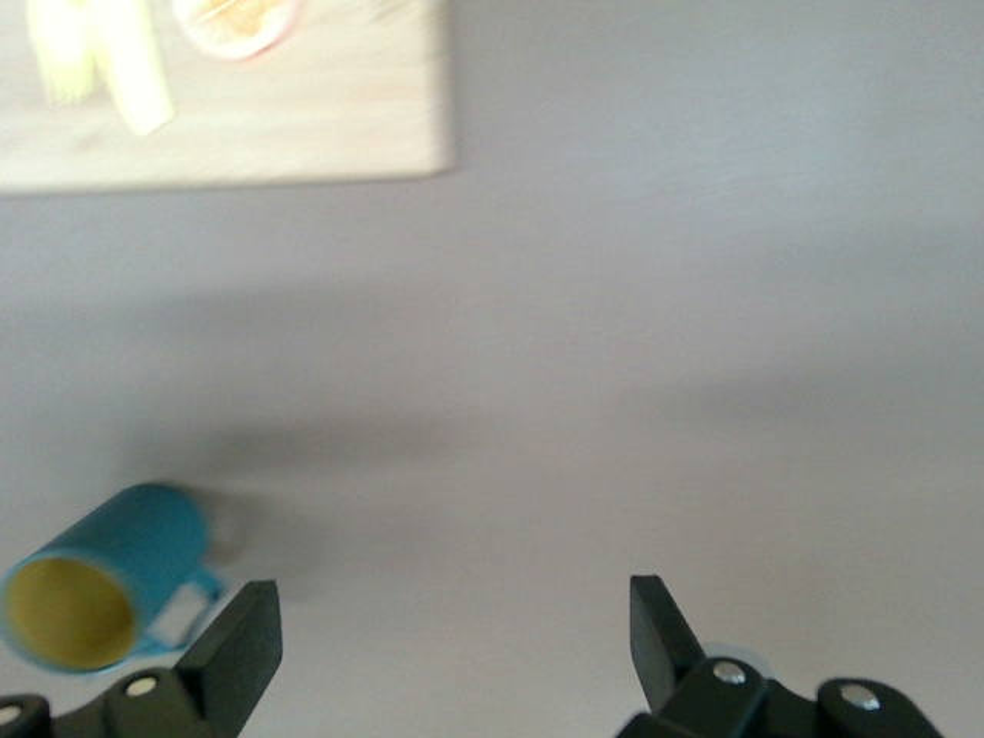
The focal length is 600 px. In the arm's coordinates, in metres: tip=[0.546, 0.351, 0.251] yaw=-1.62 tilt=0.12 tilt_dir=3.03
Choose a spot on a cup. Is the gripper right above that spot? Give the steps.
Cup: pixel (80, 603)
Spot straight below the gripper: (478, 377)
Error right in the image ~ -0.253 m
Error up in the image ~ -0.132 m
Image right, in the arm's axes = (cos(yaw), sin(yaw)) = (cos(-1.62), sin(-1.62)) = (-0.049, -0.999)
Image up, in the arm's axes = (-sin(yaw), cos(yaw)) = (0.999, -0.049)
Move = error right * image right + error up * image up = -0.253 * (-0.049, -0.999) + (-0.132) * (0.999, -0.049) = (-0.119, 0.259) m
Goal = tip + move = (0.546, 0.351) + (-0.119, 0.259) = (0.427, 0.610) m
Length of the move = sqrt((-0.119)**2 + 0.259**2) = 0.285 m
Lined up (within 0.02 m)? 0.285 >= 0.02, so no
